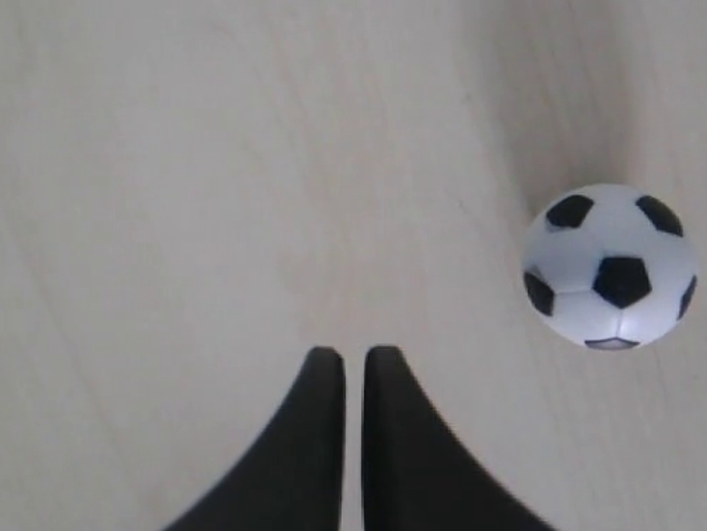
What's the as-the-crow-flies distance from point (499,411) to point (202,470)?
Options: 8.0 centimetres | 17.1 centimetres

8.0 centimetres

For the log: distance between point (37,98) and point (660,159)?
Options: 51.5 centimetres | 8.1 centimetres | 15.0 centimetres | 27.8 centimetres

15.0 centimetres

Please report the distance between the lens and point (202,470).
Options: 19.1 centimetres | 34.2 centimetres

19.1 centimetres

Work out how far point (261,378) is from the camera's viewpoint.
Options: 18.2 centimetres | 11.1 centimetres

18.2 centimetres

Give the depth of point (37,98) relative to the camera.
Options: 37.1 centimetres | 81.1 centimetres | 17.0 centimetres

17.0 centimetres

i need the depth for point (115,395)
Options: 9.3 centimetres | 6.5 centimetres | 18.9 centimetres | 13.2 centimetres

18.9 centimetres

